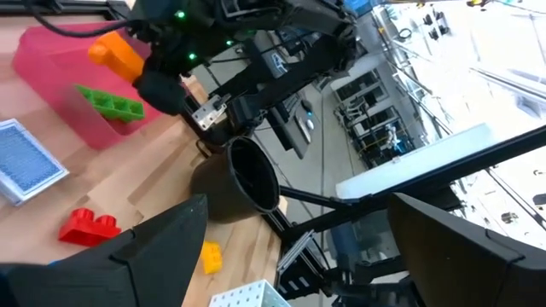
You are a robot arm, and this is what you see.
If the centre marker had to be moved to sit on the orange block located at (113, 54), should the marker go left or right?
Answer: left
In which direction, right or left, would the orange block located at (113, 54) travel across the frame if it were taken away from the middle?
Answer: left
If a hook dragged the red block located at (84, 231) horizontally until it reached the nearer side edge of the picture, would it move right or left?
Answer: left
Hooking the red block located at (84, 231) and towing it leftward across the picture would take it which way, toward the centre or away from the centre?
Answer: away from the centre
